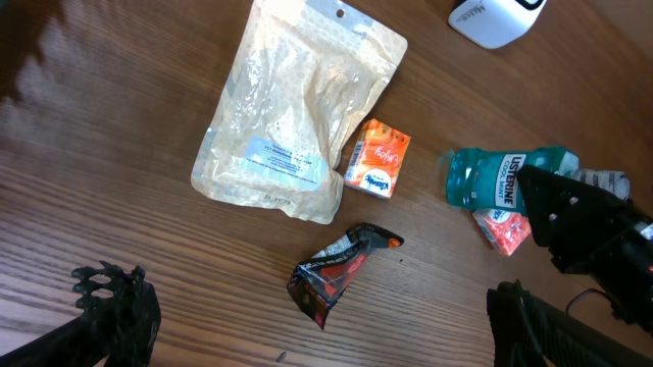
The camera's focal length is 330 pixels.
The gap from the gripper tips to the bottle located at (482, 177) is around 33.2 centimeters.
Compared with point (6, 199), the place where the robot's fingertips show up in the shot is lower.
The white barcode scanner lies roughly 41.9 centimeters from the fingertips.
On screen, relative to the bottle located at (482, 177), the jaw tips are lower.
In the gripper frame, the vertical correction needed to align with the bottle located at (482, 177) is 8.6 centimeters down.
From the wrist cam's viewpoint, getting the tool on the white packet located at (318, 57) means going up.
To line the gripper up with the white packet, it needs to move 0.9 centimeters to the left.
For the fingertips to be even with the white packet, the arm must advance 27.5 centimeters.
